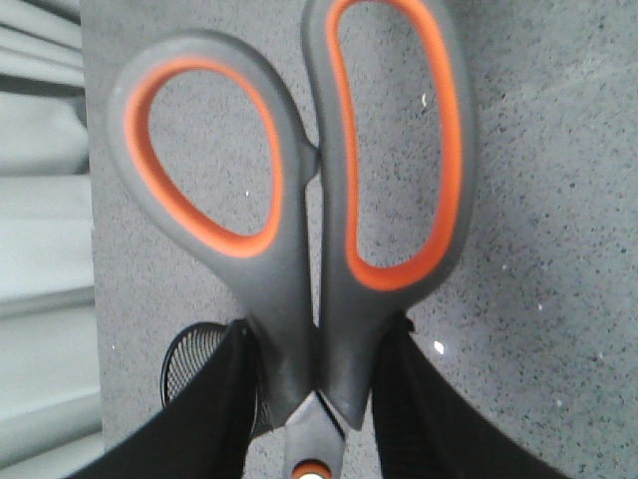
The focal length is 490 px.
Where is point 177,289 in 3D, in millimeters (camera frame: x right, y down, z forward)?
(-140, 69, 486)

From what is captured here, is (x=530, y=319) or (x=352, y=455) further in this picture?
(x=530, y=319)

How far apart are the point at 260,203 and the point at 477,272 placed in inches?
7.76

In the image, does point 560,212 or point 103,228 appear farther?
point 103,228

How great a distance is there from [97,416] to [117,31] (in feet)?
1.412

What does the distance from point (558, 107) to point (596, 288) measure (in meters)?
0.114

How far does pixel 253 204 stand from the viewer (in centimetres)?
44.2

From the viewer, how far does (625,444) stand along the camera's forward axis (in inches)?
11.12

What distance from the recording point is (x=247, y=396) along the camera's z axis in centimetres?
8.1

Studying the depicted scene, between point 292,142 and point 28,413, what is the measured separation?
514 mm

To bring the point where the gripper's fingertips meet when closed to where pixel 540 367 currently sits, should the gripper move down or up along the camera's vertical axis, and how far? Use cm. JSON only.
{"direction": "down", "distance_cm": 5.9}

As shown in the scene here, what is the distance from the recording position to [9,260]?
0.489 meters

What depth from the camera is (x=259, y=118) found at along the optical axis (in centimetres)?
44.5

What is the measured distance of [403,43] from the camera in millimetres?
374

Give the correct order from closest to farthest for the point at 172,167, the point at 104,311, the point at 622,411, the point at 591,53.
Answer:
the point at 622,411
the point at 591,53
the point at 172,167
the point at 104,311

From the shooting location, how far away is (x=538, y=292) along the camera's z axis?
31.2 centimetres

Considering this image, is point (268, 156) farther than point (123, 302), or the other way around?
point (123, 302)

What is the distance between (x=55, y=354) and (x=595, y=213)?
1.655 ft

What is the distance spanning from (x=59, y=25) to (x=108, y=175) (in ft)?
0.713

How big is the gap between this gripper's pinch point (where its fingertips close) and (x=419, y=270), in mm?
32

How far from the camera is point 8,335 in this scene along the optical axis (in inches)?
18.95

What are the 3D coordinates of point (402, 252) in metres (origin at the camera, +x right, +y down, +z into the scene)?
(0.061, 0.025, 0.362)

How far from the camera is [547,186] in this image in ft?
1.029

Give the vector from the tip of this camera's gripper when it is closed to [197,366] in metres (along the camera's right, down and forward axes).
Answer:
(-0.089, 0.075, 0.247)

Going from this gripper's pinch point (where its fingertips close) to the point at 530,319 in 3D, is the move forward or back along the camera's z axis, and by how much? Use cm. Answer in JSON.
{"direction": "forward", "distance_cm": 19.7}

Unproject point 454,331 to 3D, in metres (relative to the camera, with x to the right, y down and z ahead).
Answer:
(0.092, 0.077, 0.338)

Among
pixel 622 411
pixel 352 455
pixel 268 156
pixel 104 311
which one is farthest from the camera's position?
pixel 104 311
